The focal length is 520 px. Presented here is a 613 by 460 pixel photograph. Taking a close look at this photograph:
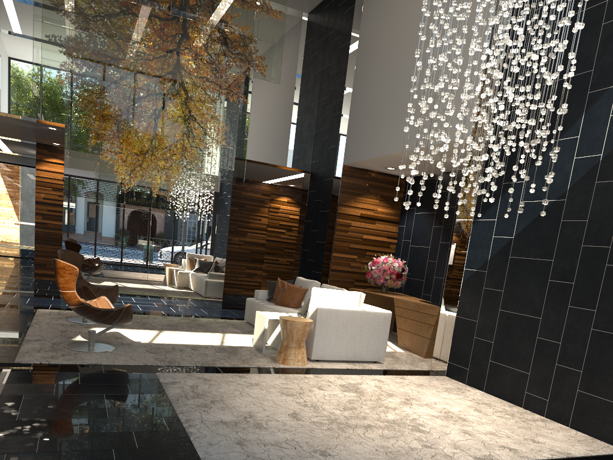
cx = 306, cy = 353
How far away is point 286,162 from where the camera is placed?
983 cm

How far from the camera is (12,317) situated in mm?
6706

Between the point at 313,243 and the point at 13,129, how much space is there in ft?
19.0

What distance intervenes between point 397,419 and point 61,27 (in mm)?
7201

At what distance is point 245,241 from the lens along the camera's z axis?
12.8 meters

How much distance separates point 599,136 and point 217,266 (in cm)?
674

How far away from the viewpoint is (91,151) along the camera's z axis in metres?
7.69

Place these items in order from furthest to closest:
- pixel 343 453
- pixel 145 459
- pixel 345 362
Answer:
pixel 345 362, pixel 343 453, pixel 145 459

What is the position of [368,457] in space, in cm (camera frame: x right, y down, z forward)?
(41, 68, 342)

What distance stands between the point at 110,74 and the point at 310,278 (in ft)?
15.1

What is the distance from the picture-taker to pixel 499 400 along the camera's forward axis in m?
5.39

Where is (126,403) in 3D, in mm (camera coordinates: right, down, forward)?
(-1369, 375, 3927)

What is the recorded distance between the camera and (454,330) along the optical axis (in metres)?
6.14

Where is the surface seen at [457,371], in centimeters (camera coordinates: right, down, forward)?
(178, 20, 608)

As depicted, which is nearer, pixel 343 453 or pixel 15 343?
pixel 343 453

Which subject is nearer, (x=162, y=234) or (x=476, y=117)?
(x=476, y=117)

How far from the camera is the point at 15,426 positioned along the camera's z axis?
128 inches

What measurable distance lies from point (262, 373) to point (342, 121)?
18.5ft

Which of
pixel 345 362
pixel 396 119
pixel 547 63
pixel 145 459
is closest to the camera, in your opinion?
pixel 145 459

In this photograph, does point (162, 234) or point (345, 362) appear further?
point (162, 234)

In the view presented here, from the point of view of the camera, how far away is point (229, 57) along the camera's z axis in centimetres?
815

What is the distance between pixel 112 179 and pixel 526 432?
683cm

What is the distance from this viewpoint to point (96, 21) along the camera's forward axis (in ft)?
24.1
